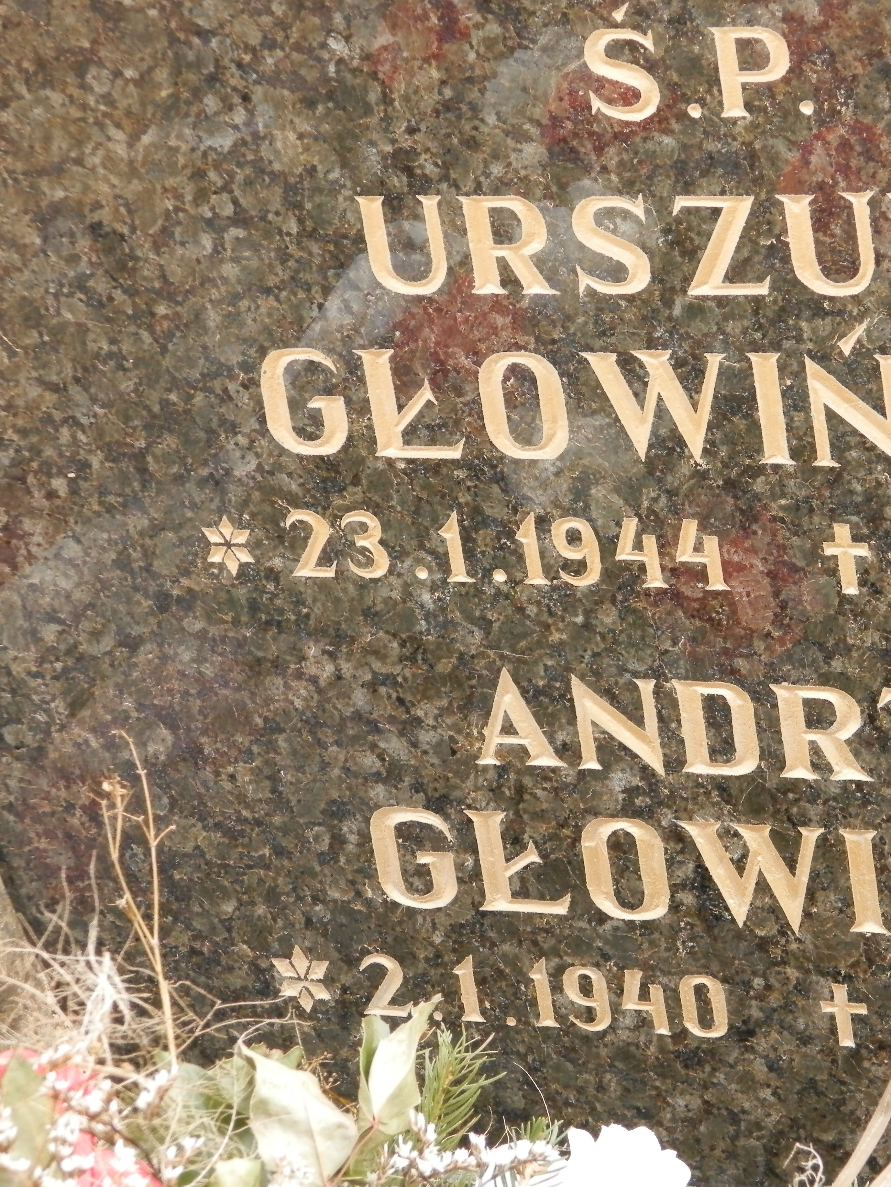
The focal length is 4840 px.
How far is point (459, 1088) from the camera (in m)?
2.116
